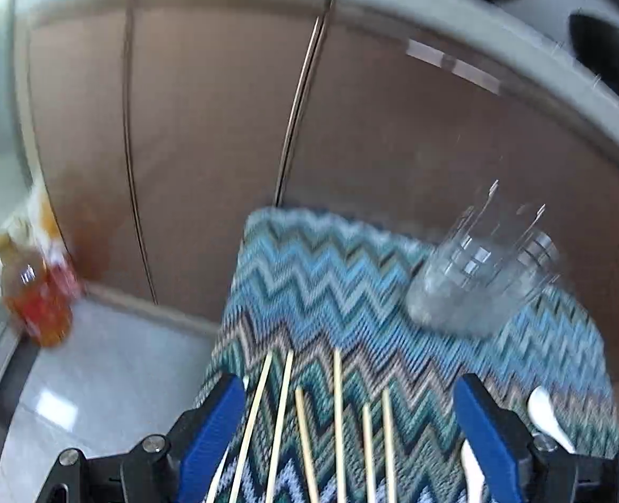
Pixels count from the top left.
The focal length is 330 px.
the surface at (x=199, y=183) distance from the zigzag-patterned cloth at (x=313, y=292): 25.2 cm
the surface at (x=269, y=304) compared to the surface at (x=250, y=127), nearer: the surface at (x=269, y=304)
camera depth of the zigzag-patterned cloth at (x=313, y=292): 36.0 cm
